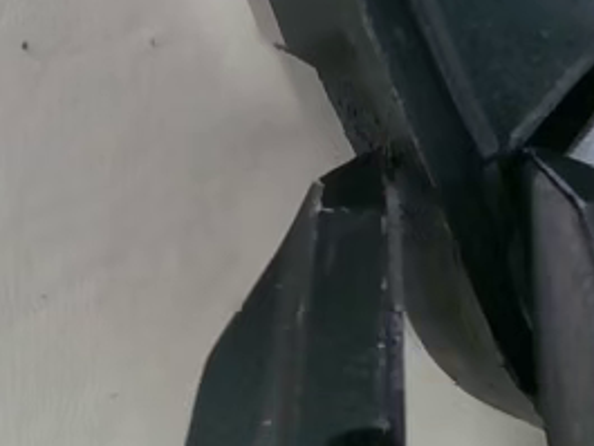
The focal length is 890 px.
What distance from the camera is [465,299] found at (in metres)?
0.098

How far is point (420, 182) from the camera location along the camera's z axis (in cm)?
9.4

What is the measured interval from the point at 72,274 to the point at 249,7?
0.040 meters

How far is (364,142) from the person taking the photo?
0.101m

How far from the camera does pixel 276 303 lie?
0.072m

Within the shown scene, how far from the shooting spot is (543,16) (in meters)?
0.096

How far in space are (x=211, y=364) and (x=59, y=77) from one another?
5.0 cm

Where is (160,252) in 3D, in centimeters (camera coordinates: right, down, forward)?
(-1.7, 0.3, 11.2)

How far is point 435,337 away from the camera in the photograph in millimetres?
110

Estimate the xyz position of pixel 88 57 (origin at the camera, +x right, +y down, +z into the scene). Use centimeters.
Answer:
(-2.5, -2.0, 10.6)

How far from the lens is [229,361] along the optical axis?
2.73 inches

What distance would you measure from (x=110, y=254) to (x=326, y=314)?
0.155 feet

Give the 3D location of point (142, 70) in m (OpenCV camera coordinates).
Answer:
(-0.019, -0.019, 0.109)

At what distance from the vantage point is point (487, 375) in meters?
0.104

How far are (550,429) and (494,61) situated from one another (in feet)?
0.127

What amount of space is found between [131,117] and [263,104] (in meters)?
0.017

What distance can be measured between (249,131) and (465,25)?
0.113ft

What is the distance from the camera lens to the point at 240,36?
11.4 cm

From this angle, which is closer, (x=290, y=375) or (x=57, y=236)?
(x=290, y=375)

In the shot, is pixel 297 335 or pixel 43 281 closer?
pixel 297 335
